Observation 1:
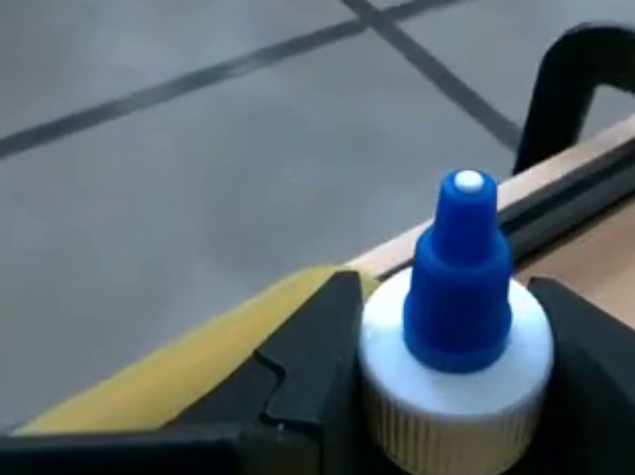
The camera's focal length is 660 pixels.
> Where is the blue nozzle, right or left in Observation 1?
Right.
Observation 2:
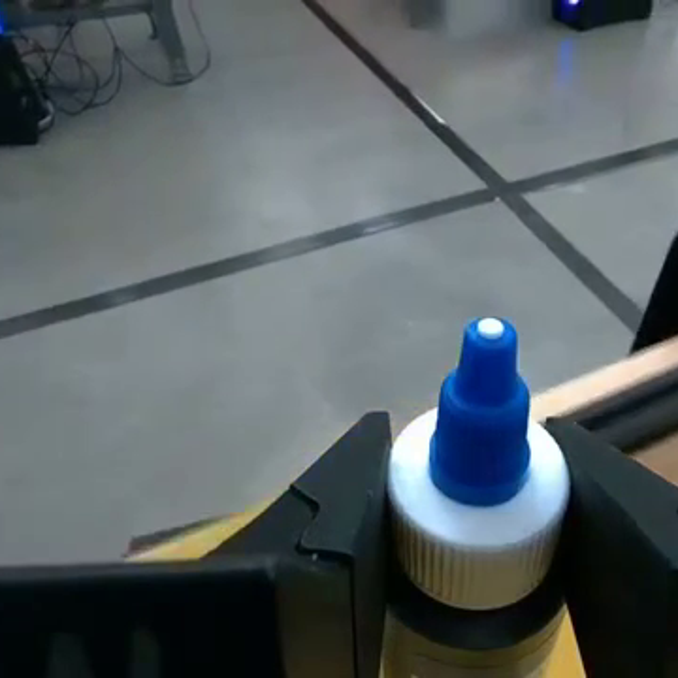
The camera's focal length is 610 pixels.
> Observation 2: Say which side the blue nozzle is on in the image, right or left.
Right.
